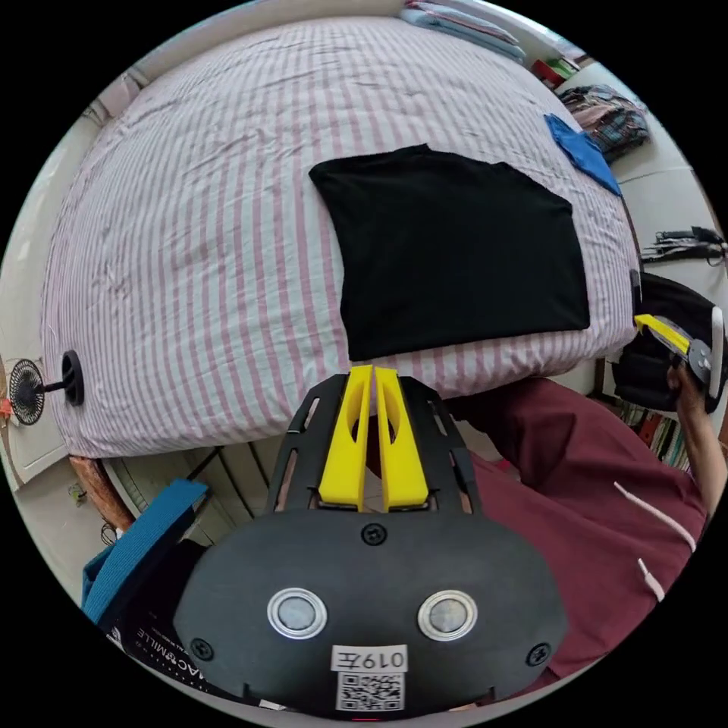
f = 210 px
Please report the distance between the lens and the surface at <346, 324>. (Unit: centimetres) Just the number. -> 27.3
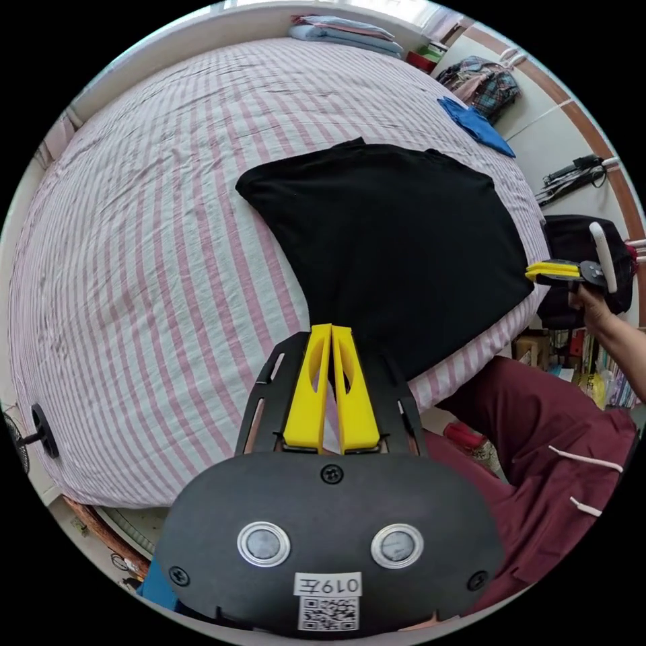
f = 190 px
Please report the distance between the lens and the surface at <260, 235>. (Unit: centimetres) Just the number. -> 18.9
